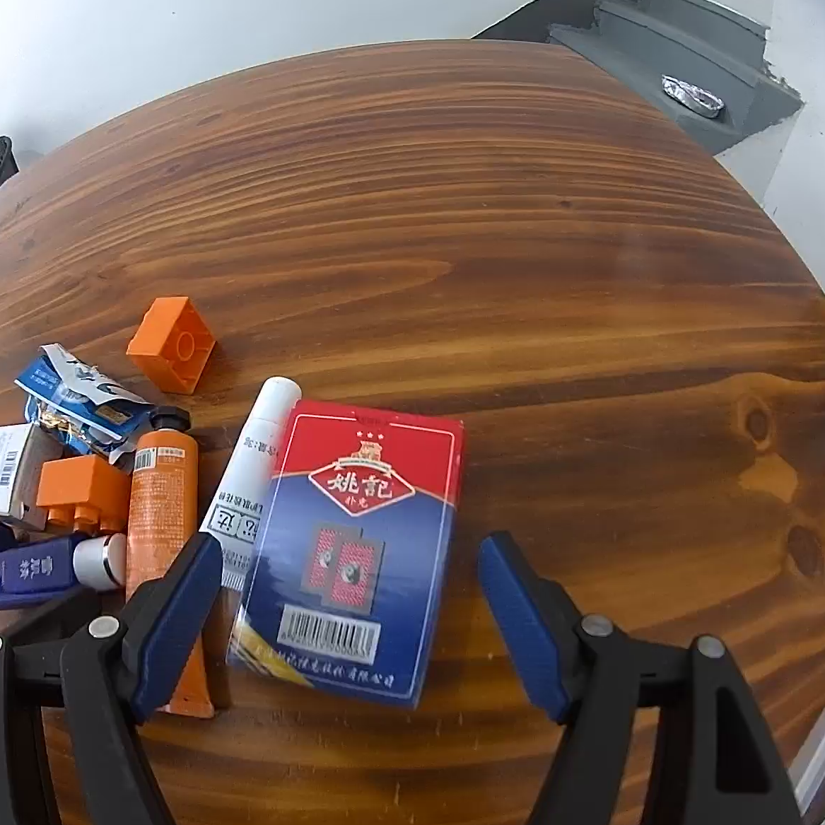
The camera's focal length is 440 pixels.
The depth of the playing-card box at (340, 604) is 12 centimeters.
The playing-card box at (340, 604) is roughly 6 centimeters across.
